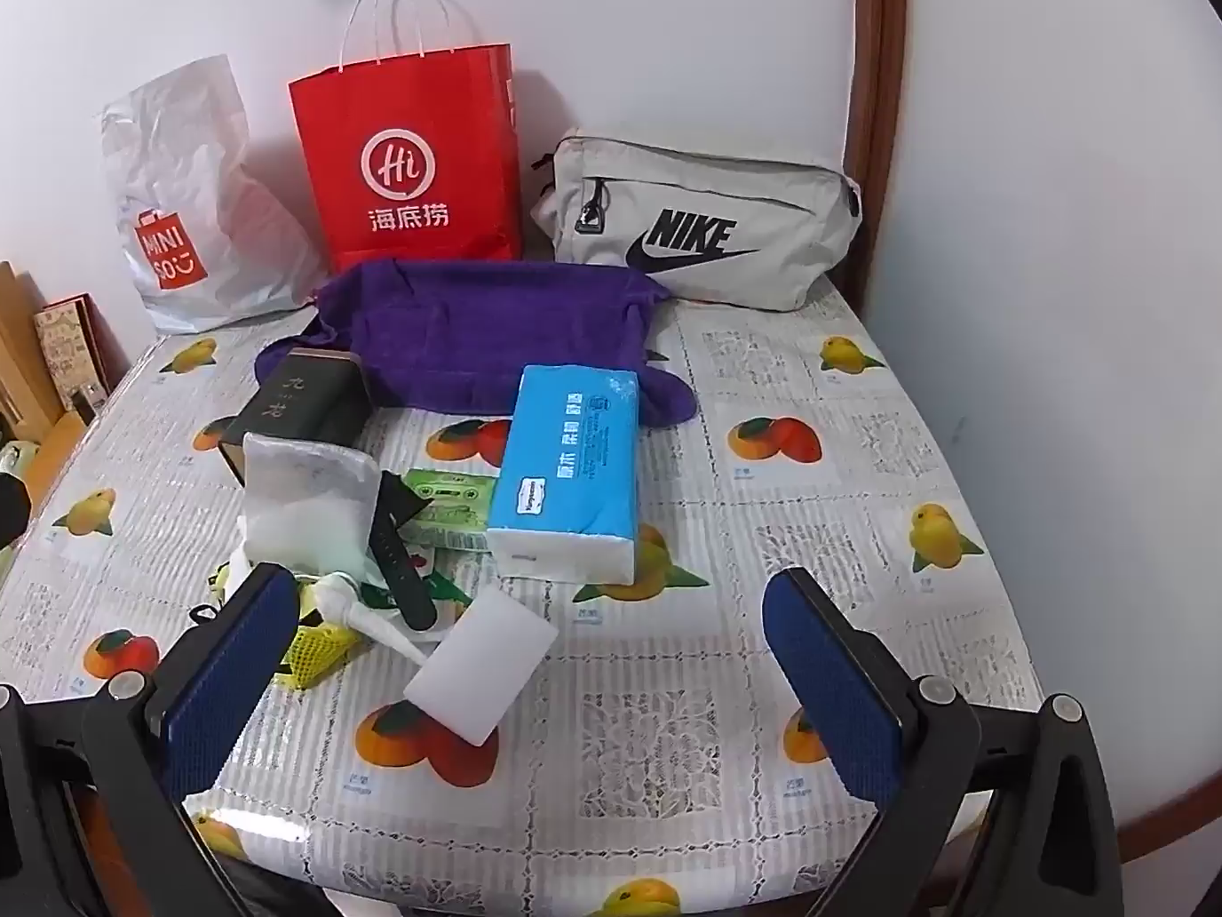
Q: Measure how far the blue tissue pack at pixel x=562, y=520 and the green packet at pixel x=454, y=523 are from each other. No need to be exact.
A: 8 cm
Q: Before the grasp: does the blue tissue pack at pixel x=562, y=520 fit within a 3.6 cm grip aperture?
A: nope
Q: Which is further off, the green packet at pixel x=454, y=523 or the purple towel at pixel x=443, y=335?
A: the purple towel
Q: closest to cam between the blue tissue pack at pixel x=562, y=520 and the white sponge block at pixel x=483, y=664?
A: the white sponge block
